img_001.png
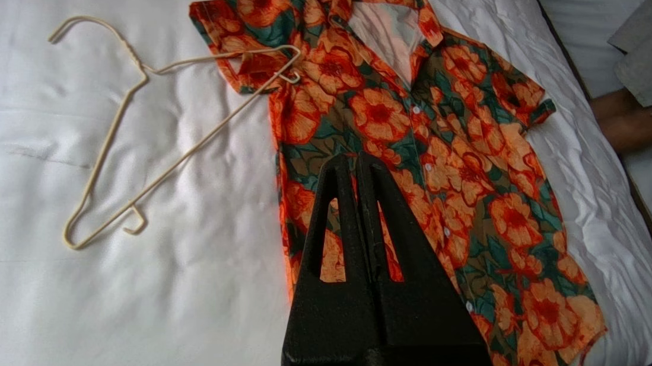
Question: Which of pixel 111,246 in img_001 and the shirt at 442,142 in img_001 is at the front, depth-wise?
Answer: Pixel 111,246 in img_001

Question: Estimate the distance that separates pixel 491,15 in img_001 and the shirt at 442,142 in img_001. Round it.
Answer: About 46 centimeters

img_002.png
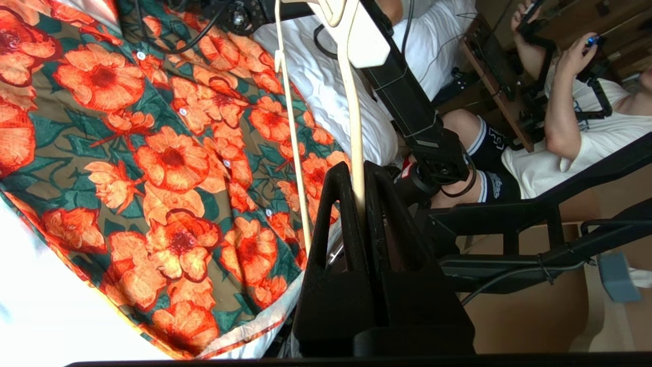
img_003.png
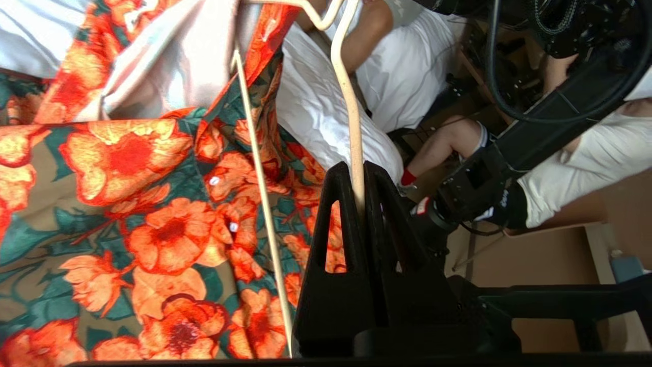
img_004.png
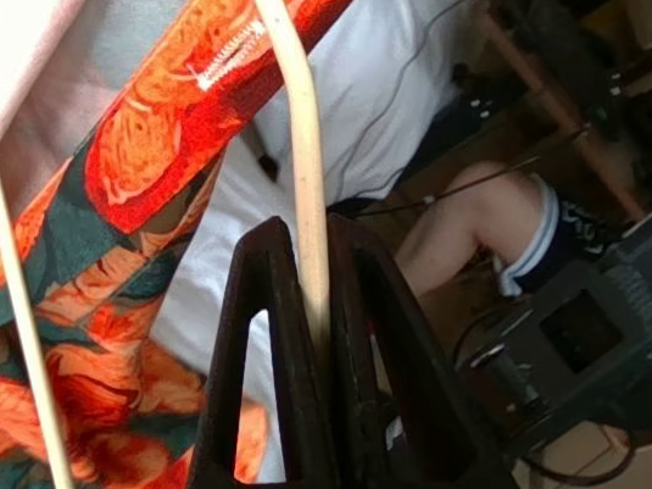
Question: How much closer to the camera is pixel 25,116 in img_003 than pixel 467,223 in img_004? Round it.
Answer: 115 centimeters

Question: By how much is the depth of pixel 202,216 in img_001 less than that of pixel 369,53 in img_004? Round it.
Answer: 87 centimeters

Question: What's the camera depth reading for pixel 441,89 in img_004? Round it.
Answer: About 143 centimeters

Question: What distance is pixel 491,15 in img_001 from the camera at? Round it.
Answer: About 89 centimeters

